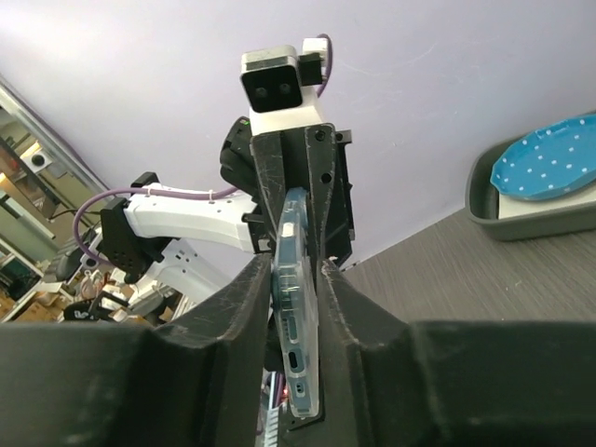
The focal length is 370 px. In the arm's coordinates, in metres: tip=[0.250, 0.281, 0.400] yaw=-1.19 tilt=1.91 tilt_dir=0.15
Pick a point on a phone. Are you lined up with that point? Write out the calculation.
Phone: pixel (298, 358)
Where the gripper would land, going straight down: (292, 267)
Error right in the image ≈ -0.012 m
Error up in the image ≈ -0.022 m
Image right, in the arm's axes = (cos(yaw), sin(yaw)) = (cos(-1.19), sin(-1.19)) = (0.372, -0.928)
Image up, in the arm's axes = (-sin(yaw), cos(yaw)) = (0.928, 0.372)
Move = error right · image right + error up · image up = -0.012 · (0.372, -0.928) + (-0.022) · (0.928, 0.372) = (-0.025, 0.003) m
Goal = tip + move = (0.250, 0.281) + (-0.025, 0.003) = (0.225, 0.284) m
Distance to move = √((-0.025)² + 0.003²) = 0.025 m
Lined up (within 0.02 m)? 0.025 ≥ 0.02, so no
